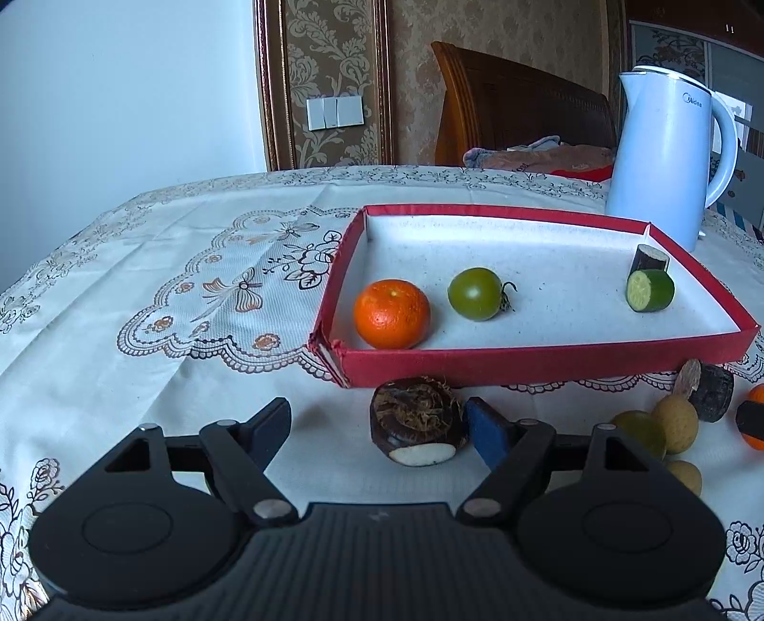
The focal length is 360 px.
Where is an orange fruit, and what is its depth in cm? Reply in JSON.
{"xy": [391, 311], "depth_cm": 19.1}
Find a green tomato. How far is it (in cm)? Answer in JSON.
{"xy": [476, 292], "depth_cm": 21.5}
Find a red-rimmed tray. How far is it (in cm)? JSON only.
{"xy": [571, 324], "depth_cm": 22.4}
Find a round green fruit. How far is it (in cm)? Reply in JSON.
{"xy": [635, 423], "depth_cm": 12.2}
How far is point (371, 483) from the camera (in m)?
0.14
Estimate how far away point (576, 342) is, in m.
0.21
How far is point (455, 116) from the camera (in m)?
1.09
